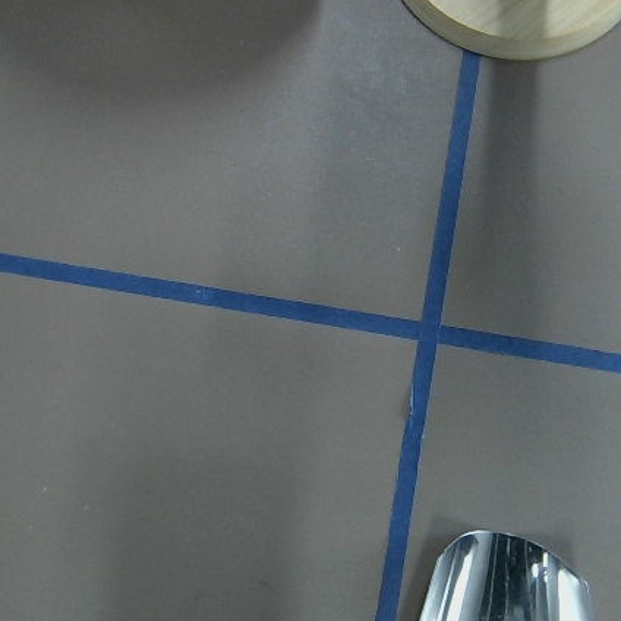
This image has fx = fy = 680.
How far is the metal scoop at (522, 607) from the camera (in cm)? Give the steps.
Physical span ≈ 8.0 cm
Edge pixels: (422, 607), (590, 607)
Span in pixels = 590 - 422 = 168 px
Distance from the camera = focal length × physical span / span in pixels = 680 × 8.0 / 168 = 32.4 cm
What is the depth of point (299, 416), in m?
0.346
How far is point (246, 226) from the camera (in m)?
0.361
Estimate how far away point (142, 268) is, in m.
0.359
